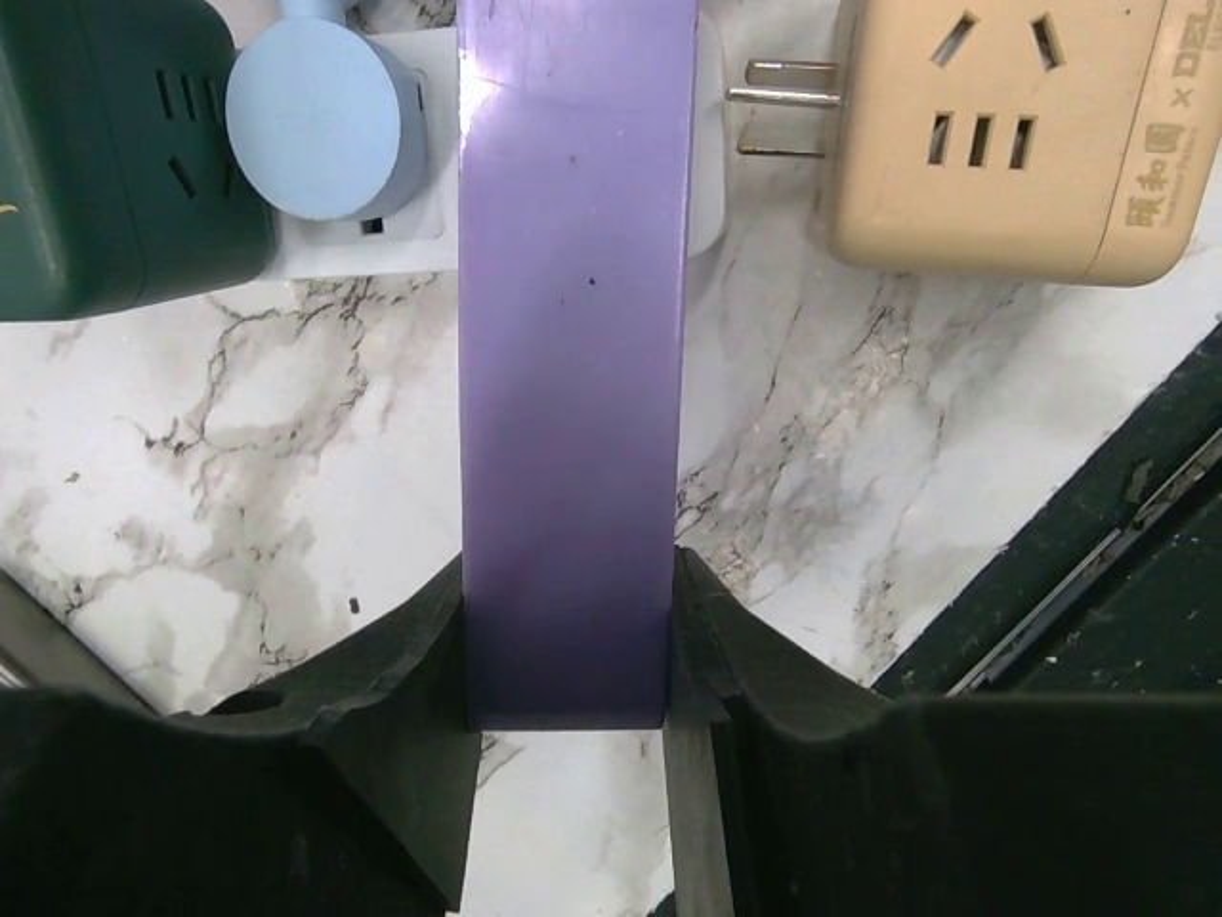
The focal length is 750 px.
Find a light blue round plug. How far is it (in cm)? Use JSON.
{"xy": [325, 109], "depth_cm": 14.0}
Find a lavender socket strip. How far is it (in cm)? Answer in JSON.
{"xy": [575, 153], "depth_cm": 10.3}
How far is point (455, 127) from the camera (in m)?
0.156
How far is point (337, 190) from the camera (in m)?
0.145
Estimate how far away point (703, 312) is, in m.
0.190
